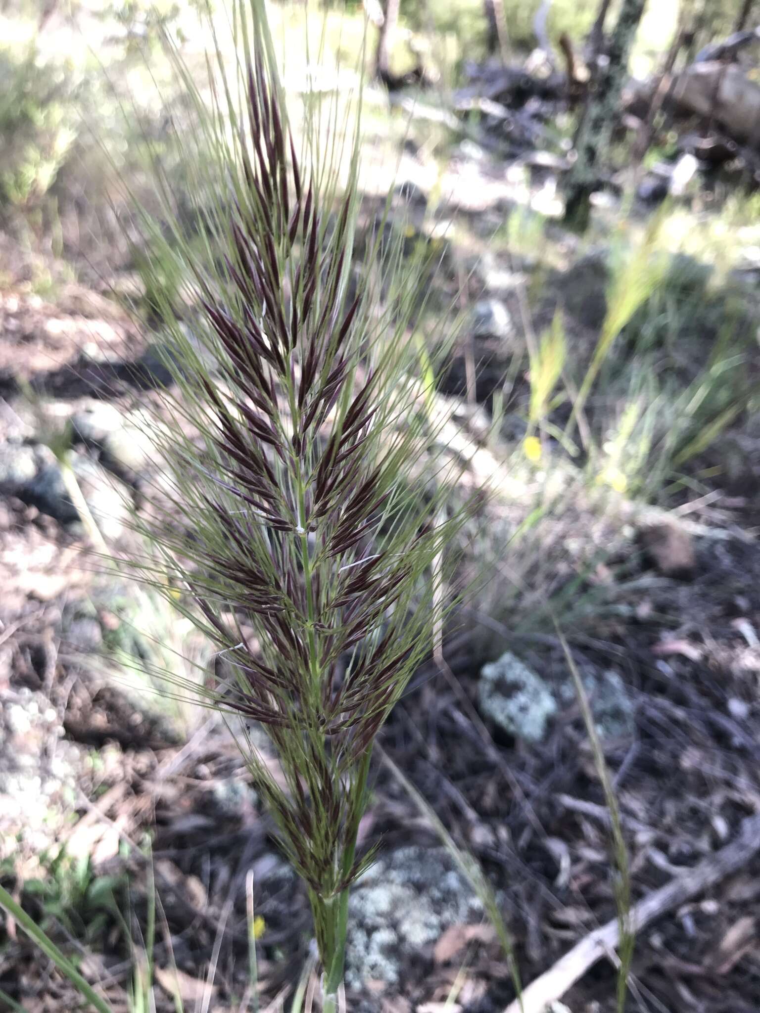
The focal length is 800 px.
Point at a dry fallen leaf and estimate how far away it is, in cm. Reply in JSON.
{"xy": [461, 940], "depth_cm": 83.6}
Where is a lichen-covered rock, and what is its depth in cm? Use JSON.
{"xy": [403, 914], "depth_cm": 84.9}
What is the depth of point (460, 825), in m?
0.939
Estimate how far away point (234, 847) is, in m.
0.903
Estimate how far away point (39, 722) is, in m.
0.946
